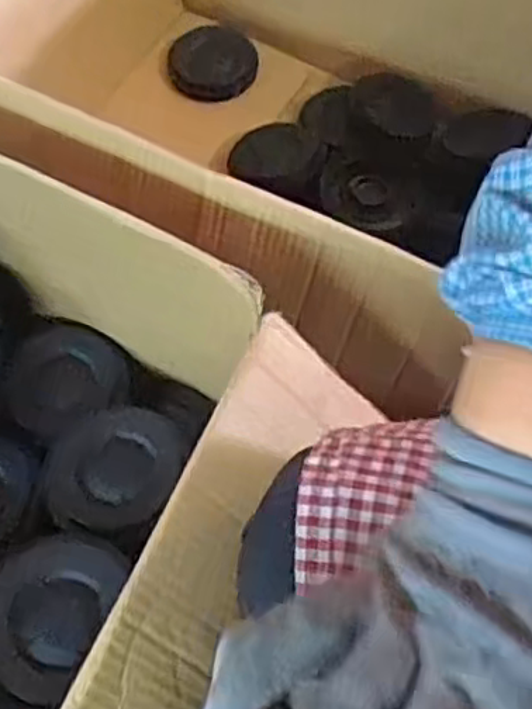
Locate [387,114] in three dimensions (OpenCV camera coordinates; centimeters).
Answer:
(15.8, -31.3, 104.7)

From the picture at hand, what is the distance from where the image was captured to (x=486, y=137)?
1012mm

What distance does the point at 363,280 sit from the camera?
0.659m

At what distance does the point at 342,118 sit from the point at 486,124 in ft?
0.593

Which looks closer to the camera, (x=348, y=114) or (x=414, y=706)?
(x=414, y=706)

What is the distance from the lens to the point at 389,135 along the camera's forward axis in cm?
104.0

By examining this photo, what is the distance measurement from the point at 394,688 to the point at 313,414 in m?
0.333

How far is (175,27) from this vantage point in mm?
1170

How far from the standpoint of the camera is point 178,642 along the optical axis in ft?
1.633

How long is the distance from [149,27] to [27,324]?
558 millimetres

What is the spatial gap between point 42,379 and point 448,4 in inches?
28.17

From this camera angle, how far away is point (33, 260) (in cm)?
74.4

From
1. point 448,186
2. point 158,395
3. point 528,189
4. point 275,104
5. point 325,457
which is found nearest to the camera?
point 528,189

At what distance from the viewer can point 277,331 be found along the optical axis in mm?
563

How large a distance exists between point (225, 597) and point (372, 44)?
0.856 meters

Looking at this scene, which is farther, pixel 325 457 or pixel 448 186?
pixel 448 186

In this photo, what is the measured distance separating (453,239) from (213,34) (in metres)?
0.433

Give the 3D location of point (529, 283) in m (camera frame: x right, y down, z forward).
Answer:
(0.088, -0.025, 0.277)

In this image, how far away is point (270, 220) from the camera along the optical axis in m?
0.656

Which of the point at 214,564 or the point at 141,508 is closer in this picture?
the point at 214,564

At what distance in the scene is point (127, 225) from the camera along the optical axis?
1.972ft

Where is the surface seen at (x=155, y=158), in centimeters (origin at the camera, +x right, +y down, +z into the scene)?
(-9.0, -16.1, 66.0)

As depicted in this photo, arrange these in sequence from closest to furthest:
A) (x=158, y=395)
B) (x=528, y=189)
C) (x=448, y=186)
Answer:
(x=528, y=189) < (x=158, y=395) < (x=448, y=186)
